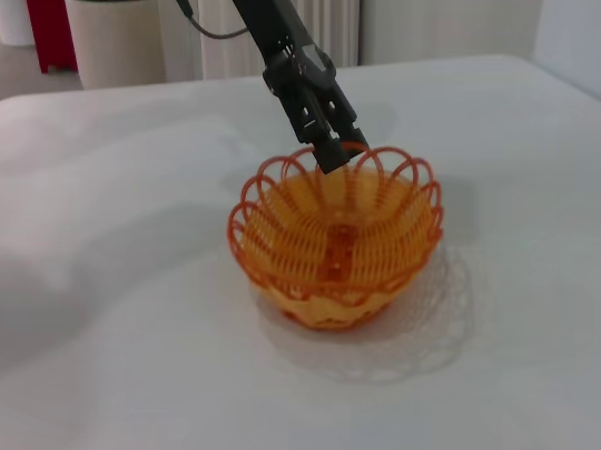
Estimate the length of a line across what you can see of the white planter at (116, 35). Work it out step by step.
Actual size ≈ 24.4 cm
Endpoints: (73, 40), (159, 31)
Size in the image = √((159 − 73)² + (40 − 31)²) = 86 px
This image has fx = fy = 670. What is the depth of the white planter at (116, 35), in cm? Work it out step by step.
Distance from the camera = focal length × actual size ÷ size in the image = 670 × 24.4 ÷ 86 = 190.1 cm
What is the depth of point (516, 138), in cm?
58.7
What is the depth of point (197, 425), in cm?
30.9
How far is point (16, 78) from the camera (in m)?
2.49
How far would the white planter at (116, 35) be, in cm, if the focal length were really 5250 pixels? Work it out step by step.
Distance from the camera = focal length × actual size ÷ size in the image = 5250 × 24.4 ÷ 86 = 1489.5 cm
